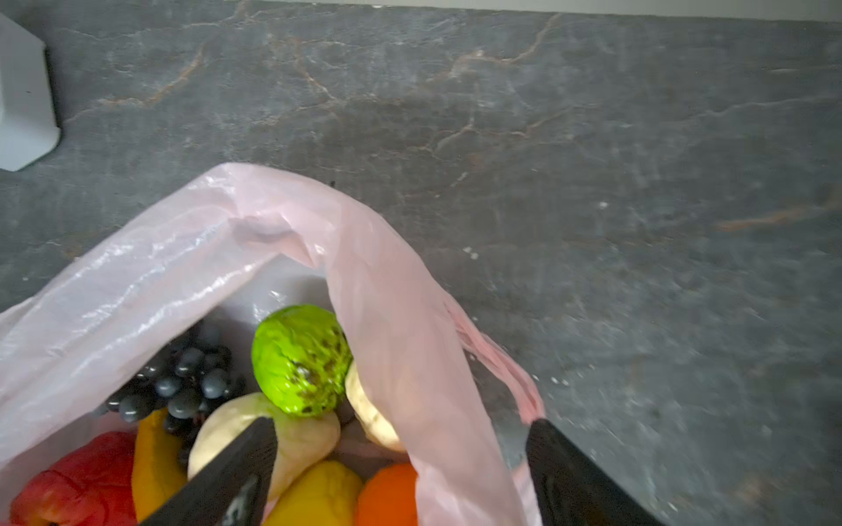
> Sliding the bag at (188, 267) straight sideways out of the frame, which way is the shorter trip, left or right?
left
> If the robot turned its wrist camera as little as possible so that the red apple at (80, 494) just slipped out of view, would it turn right or left?
right
> To centre the red apple at (80, 494) in the frame, would a left or right pan of the camera help?
left
